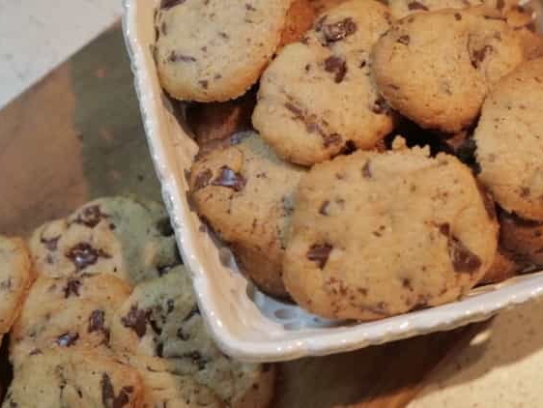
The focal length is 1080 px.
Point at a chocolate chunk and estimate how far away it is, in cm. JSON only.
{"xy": [460, 252], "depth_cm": 33.0}
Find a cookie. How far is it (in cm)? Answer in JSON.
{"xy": [387, 234], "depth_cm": 33.4}
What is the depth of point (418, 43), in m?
0.347
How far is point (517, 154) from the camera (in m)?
0.335
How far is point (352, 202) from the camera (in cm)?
33.6
